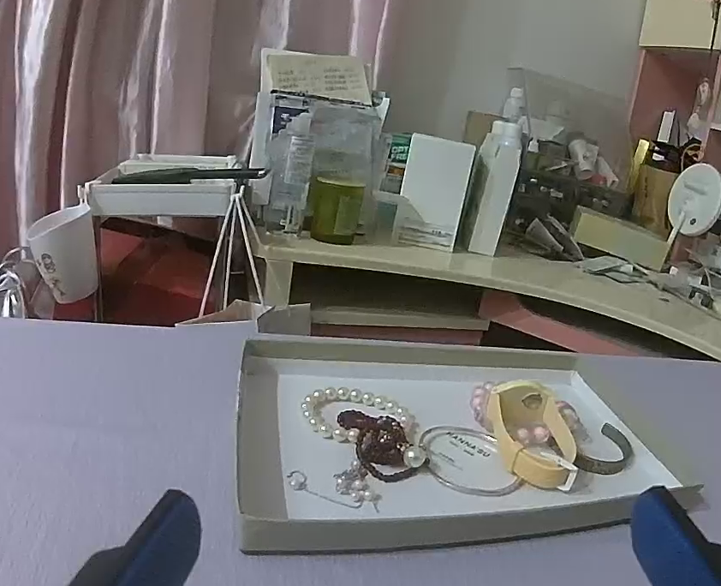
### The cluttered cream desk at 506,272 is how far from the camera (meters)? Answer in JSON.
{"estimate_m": 0.854}

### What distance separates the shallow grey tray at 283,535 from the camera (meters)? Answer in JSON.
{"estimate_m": 0.232}

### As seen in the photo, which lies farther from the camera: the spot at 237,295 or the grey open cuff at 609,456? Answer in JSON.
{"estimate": "spot at 237,295"}

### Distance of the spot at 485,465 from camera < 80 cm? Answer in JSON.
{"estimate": true}

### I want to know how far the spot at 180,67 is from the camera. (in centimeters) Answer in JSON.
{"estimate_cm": 91.8}

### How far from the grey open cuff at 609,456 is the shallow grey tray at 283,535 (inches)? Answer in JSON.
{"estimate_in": 10.1}

